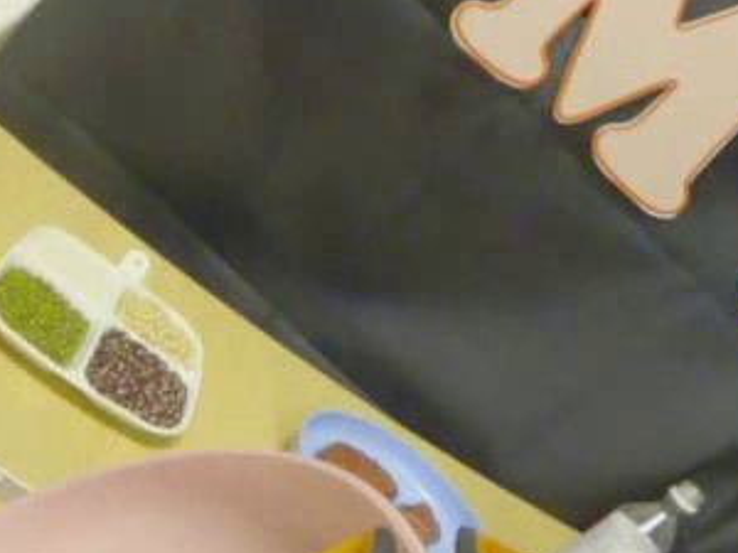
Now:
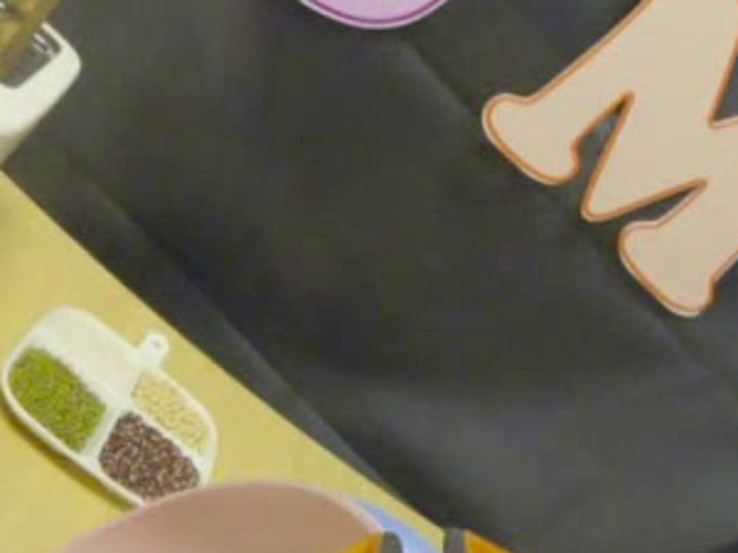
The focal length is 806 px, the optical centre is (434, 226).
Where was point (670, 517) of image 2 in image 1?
[659, 424]
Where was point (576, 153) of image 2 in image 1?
[546, 57]
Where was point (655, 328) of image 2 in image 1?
[633, 231]
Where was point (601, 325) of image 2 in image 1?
[579, 230]
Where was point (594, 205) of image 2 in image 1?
[565, 107]
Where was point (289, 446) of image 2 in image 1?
[272, 361]
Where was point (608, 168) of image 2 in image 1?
[578, 71]
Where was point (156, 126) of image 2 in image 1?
[124, 54]
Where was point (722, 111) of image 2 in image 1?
[688, 13]
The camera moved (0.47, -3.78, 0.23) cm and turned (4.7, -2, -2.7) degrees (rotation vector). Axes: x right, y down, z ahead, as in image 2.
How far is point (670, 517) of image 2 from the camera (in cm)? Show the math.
Same point in image 1: (659, 424)
Lens distortion: too large to triangulate
Estimated depth ≈ 89.4 cm
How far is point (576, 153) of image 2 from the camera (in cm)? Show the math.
Same point in image 1: (546, 57)
Lens distortion: too large to triangulate
Estimated depth ≈ 81.9 cm
